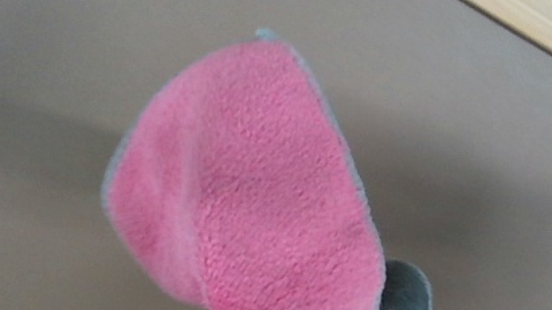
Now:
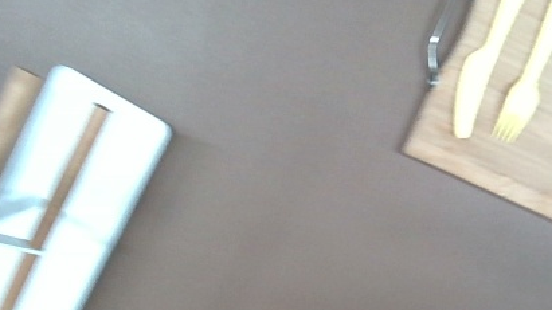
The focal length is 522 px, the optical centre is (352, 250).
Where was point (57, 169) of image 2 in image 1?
out of view
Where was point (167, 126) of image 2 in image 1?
out of view
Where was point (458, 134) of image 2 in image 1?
out of view
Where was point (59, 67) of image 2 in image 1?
out of view
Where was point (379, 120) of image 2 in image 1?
out of view
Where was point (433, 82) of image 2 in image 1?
out of view
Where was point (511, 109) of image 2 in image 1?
out of view
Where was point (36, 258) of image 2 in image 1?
out of view
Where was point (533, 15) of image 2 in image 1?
out of view
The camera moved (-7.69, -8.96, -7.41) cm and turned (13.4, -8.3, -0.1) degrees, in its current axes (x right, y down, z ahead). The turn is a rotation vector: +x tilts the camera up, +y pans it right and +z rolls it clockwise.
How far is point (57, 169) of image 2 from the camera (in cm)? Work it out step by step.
Same point in image 1: out of view, so can't triangulate
Estimated depth ≈ 46.5 cm
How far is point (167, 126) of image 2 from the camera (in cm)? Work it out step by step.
Same point in image 1: out of view, so can't triangulate
Estimated depth ≈ 46.5 cm
